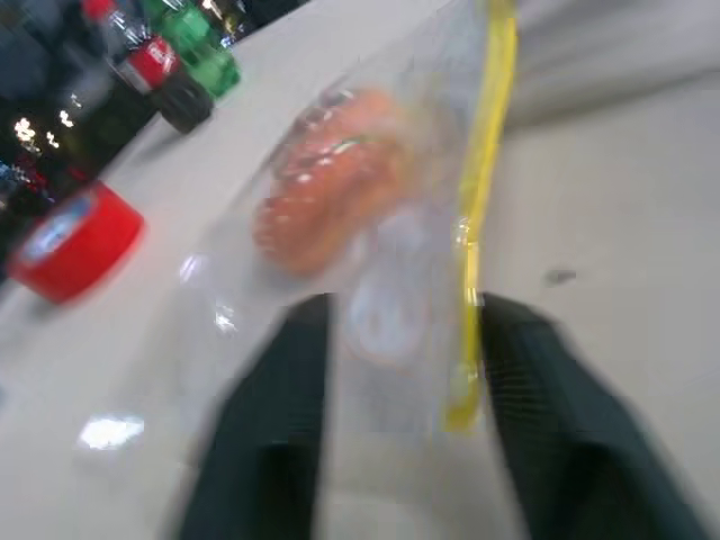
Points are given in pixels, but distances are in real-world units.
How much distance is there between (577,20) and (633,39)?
4.1 cm

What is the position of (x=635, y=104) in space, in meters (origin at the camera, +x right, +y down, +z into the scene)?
(0.100, -0.062, 0.160)

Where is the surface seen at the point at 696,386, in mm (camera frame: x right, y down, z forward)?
(72, 24, 95)

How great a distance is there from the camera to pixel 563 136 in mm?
168

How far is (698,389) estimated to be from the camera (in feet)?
0.308

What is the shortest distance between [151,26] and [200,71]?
6.4cm

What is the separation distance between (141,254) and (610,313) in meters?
0.340

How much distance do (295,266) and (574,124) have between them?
5.32 inches

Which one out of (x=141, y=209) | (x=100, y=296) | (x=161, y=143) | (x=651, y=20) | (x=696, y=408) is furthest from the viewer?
(x=161, y=143)

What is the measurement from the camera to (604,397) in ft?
0.226

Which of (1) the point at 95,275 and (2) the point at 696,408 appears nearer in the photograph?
(2) the point at 696,408

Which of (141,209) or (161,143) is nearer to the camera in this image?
(141,209)

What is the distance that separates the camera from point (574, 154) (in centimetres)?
15.9

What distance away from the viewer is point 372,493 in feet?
0.374

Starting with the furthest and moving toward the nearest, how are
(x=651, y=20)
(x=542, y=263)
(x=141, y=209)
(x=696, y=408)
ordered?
(x=141, y=209)
(x=651, y=20)
(x=542, y=263)
(x=696, y=408)

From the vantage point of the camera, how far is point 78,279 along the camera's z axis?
35.1 centimetres

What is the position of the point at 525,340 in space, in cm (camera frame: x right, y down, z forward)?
(2.9, 1.2, 7.8)

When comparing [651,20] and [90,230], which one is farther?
[90,230]

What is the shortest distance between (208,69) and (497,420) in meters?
0.540

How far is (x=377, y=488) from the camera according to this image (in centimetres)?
11.4

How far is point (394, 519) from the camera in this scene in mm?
106

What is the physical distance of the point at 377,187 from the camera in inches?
8.09

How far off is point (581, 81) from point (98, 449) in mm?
269
